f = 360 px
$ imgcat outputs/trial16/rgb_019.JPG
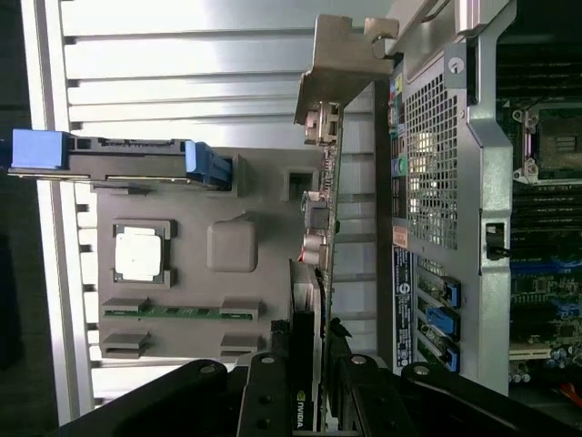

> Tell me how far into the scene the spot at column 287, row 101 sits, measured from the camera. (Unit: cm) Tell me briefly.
Maybe 34.5 cm.
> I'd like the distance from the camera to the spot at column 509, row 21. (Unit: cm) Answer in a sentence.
It's roughly 19.3 cm from the lens.
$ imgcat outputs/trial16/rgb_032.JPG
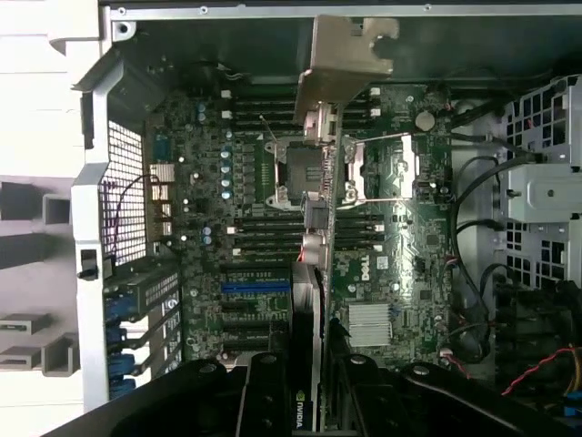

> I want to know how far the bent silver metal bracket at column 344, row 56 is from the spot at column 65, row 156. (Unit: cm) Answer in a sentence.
It comes to 38.2 cm.
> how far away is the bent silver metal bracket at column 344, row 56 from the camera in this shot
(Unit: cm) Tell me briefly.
About 10.4 cm from the camera.
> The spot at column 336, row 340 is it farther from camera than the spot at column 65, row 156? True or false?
False
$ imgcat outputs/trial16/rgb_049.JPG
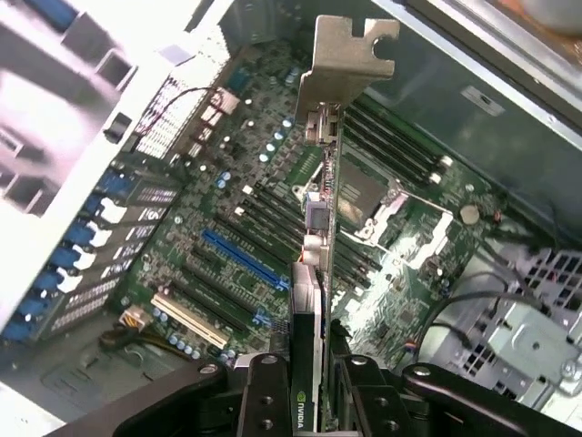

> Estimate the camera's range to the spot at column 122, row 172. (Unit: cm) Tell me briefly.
Roughly 24.9 cm.
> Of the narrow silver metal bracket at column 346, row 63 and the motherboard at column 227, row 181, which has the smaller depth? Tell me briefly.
Closer: the narrow silver metal bracket
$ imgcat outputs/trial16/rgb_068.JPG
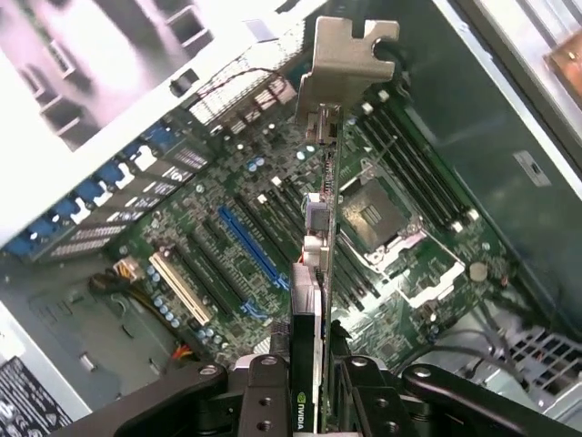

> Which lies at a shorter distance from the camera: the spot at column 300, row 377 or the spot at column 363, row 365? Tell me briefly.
Going with the spot at column 363, row 365.
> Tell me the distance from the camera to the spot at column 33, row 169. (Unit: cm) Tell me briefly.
About 37.3 cm.
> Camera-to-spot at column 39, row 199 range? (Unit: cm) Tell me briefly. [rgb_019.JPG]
Depth: 34.7 cm.
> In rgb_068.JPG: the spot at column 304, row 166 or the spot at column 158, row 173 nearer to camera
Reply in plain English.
The spot at column 158, row 173, by the look of it.
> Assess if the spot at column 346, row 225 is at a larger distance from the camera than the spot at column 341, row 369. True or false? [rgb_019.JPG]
True
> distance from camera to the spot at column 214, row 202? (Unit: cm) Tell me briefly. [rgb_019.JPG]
Close to 34.5 cm.
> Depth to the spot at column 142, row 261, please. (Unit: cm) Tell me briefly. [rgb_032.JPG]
Somewhere near 32.1 cm.
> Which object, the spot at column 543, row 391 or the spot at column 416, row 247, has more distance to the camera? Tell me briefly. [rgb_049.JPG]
The spot at column 416, row 247, I'd say.
